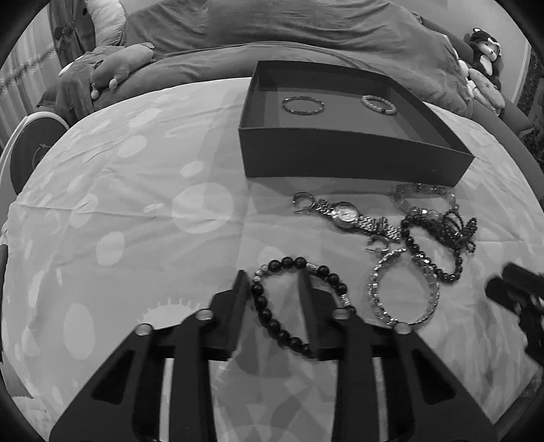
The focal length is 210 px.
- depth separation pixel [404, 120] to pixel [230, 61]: 15.1 in
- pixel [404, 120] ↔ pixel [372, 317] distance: 11.9 in
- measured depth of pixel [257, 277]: 5.0 in
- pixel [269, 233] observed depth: 5.7 in
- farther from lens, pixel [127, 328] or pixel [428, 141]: Pixel [428, 141]
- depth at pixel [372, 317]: 4.3 in
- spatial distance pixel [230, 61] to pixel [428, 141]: 30.5 in
